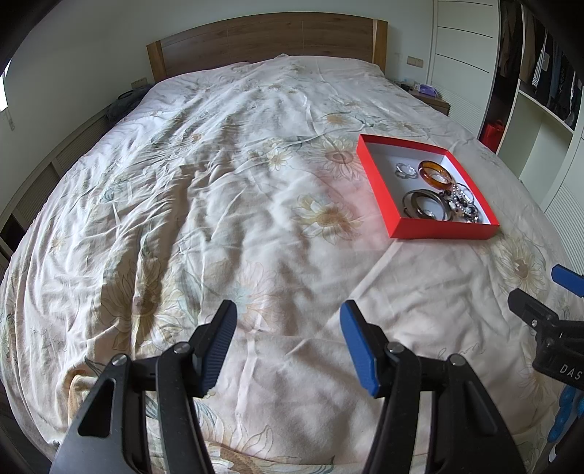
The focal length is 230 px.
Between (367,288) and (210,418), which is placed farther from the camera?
(367,288)

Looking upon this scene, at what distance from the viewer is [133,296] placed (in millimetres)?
226

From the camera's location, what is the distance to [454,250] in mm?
240

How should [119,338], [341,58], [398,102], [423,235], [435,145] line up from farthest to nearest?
[341,58], [398,102], [435,145], [423,235], [119,338]

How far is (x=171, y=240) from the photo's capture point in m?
0.283

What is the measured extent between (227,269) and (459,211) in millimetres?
358

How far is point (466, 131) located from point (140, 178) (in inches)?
37.12

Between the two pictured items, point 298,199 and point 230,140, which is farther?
point 230,140

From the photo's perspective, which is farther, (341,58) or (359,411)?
(341,58)

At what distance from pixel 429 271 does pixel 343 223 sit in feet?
0.413

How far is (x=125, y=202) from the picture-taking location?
0.323 m

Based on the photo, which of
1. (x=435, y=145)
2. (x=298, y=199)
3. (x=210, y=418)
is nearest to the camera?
(x=210, y=418)

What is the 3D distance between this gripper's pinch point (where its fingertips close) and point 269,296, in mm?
97

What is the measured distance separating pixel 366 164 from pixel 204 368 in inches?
13.47

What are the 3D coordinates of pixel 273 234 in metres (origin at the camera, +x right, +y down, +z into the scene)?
(-0.019, -0.014, 0.278)

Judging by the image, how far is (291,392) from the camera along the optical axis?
15.4cm

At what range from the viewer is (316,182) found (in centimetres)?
32.1

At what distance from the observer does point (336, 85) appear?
80.6 centimetres

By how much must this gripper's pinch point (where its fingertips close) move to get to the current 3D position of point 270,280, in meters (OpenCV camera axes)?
(-0.019, 0.003, 0.105)

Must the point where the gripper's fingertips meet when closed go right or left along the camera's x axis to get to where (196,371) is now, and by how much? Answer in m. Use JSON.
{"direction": "left", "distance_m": 0.033}

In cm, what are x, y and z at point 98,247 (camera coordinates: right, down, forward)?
(-30.5, 0.3, 26.3)

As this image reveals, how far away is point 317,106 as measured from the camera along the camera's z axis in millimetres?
561

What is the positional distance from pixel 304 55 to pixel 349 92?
0.952m

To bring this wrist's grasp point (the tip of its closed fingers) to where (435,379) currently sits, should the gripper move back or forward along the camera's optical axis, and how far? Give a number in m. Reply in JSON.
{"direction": "back", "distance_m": 0.076}

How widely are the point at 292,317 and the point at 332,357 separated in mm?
57

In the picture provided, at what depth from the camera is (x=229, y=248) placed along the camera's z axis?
270 millimetres

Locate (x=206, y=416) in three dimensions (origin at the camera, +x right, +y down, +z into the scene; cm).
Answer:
(-7.2, 15.1, 14.5)
